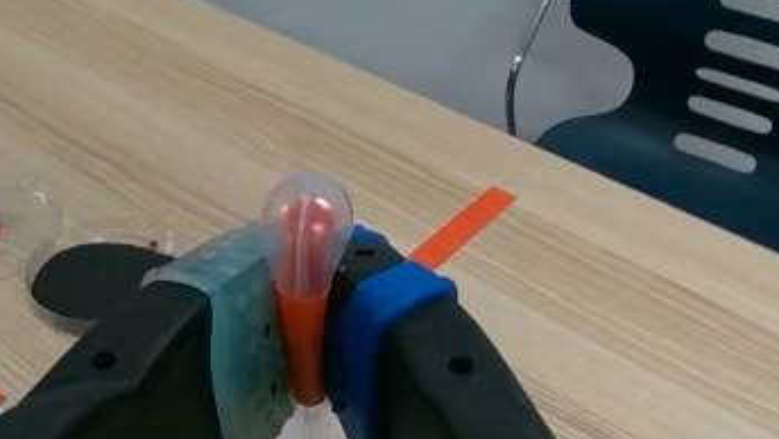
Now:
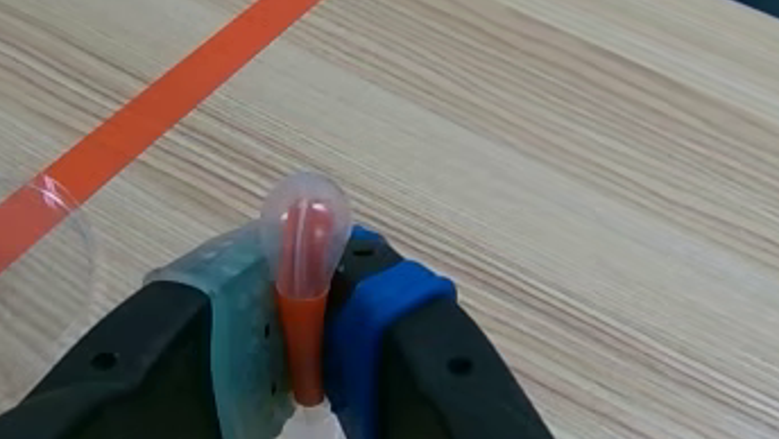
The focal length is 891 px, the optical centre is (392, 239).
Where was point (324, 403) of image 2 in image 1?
on the gripper
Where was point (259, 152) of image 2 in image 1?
hidden
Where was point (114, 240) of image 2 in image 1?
hidden
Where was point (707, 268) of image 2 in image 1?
[726, 427]
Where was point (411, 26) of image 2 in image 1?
[532, 256]
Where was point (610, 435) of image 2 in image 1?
out of view
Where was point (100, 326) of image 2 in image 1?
on the gripper
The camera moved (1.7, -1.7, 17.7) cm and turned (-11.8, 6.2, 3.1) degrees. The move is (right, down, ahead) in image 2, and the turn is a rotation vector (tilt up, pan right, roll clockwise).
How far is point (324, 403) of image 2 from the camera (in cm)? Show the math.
Match in image 1: it moves with the camera, so can't triangulate
Depth by eye ≈ 12.0 cm
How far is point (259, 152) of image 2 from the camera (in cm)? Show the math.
Match in image 1: hidden, so can't triangulate
Depth by eye ≈ 30.7 cm
